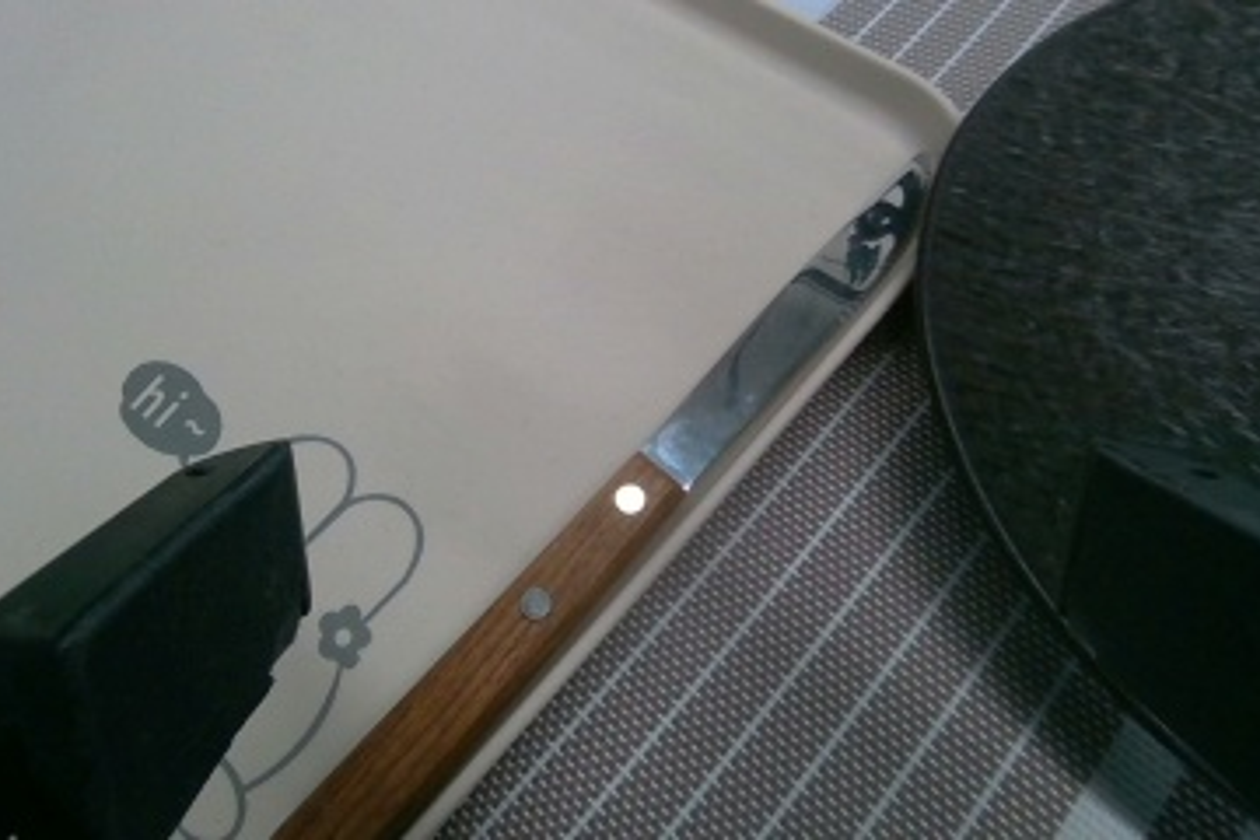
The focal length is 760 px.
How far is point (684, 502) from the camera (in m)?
0.152
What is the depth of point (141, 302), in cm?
19.4
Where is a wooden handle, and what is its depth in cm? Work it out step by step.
Position in the image: (376, 796)
Endpoints: (459, 642), (515, 695)
Span in the image = sqrt((515 - 459)**2 + (695 - 642)**2) = 77 px
Real span ~ 1.4 cm
Depth = focal length * real span / span in the image = 760 * 1.4 / 77 = 13.8 cm
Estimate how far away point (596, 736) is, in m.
0.146
